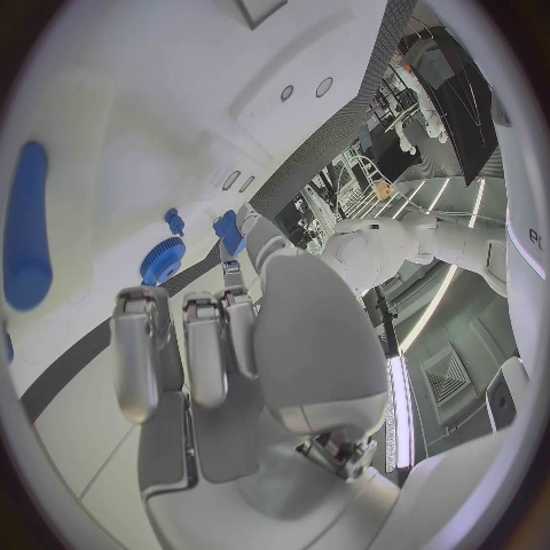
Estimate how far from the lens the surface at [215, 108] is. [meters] approximately 0.071 m
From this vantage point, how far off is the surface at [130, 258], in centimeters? approximately 11.3 cm
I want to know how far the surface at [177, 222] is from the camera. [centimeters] approximately 12.4 cm
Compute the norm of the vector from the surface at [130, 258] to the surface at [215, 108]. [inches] approximately 5.1 in
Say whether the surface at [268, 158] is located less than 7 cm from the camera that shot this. nope
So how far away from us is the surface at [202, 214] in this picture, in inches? approximately 6.9 in
